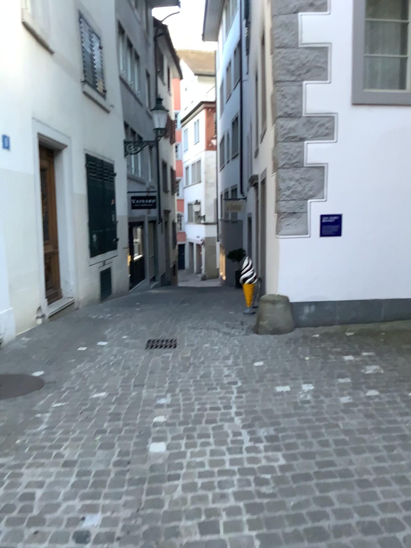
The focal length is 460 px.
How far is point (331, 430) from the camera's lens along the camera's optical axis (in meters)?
2.85

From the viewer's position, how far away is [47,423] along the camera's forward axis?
316 cm

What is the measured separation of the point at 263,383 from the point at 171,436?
45.6 inches

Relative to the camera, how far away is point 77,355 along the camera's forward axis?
4922mm

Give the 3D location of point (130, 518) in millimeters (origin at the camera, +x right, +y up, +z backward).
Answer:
(-336, -1136, -2072)

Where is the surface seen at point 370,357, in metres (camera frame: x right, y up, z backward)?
(1.60, -0.87, -4.41)

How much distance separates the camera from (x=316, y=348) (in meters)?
4.85

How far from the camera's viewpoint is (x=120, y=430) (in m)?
3.04

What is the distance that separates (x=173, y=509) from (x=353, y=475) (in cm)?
93

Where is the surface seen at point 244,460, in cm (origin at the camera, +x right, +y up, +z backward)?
(22, -108, -256)

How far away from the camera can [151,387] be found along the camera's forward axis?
153 inches

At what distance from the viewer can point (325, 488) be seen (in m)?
2.24

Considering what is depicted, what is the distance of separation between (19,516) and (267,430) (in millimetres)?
1497

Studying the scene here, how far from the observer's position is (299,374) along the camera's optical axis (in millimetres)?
3988

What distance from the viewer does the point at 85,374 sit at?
4.27 meters
